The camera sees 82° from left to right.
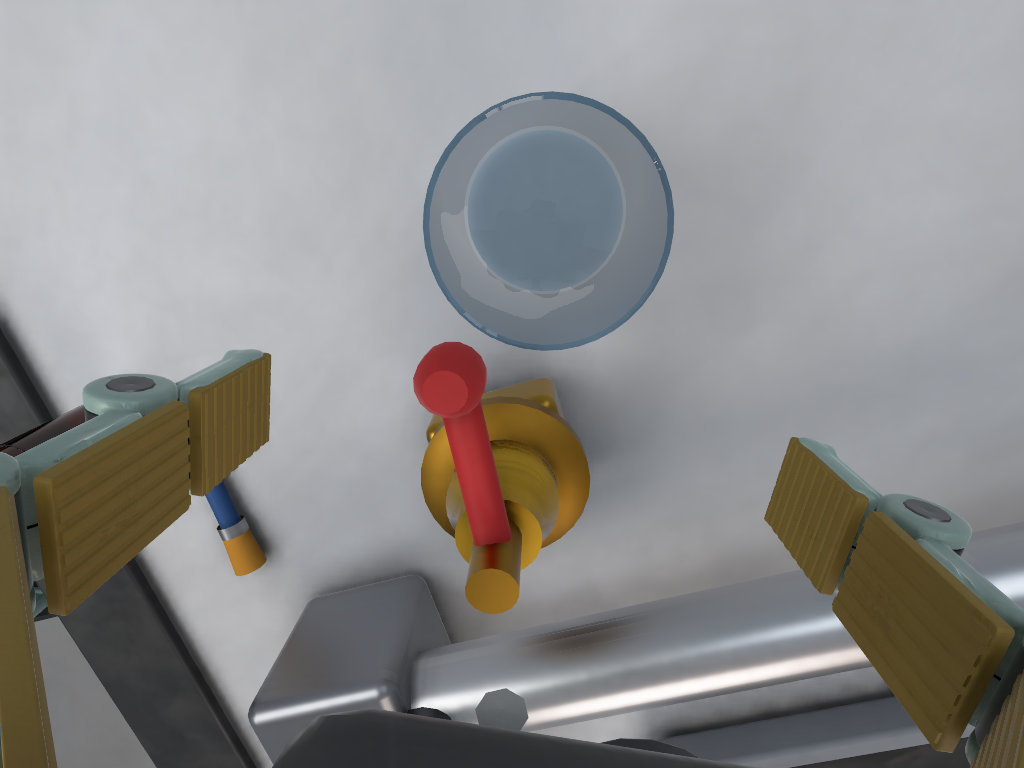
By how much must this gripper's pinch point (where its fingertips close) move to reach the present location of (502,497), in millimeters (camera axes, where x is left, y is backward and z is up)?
(9, -92, -39)

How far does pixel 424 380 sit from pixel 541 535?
0.120 m

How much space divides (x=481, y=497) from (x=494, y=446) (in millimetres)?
70

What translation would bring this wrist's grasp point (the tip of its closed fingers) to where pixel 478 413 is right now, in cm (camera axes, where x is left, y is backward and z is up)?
(2.0, -7.3, 0.4)

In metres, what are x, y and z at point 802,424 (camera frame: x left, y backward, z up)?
(-0.217, -0.441, -0.030)

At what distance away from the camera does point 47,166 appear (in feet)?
1.331

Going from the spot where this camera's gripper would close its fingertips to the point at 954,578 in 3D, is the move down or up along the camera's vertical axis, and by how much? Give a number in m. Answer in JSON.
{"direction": "down", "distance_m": 0.024}

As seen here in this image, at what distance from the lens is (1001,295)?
1.328ft

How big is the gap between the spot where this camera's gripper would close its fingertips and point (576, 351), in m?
0.234

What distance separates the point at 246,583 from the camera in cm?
51.1

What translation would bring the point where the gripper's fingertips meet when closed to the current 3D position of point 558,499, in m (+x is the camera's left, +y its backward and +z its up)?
(-0.025, -0.170, -0.055)

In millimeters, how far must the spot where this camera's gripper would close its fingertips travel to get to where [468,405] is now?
60

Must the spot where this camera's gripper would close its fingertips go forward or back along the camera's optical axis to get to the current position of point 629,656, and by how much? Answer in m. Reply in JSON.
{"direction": "forward", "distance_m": 0.179}

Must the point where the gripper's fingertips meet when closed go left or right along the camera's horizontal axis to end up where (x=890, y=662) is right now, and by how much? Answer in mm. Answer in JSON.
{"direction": "right", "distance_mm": 85}

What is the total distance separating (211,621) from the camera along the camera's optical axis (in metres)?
0.526

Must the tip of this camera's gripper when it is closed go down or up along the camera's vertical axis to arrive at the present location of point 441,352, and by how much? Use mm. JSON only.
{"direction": "up", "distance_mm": 32}

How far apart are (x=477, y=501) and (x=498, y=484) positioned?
0.045ft

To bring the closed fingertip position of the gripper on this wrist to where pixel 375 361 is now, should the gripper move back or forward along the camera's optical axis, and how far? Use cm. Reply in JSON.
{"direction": "forward", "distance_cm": 23.6}

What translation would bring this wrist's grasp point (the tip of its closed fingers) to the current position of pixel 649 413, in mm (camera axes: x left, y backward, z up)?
(-99, -239, -4)

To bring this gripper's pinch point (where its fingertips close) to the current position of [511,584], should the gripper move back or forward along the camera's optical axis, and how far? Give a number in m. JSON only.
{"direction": "forward", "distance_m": 0.073}
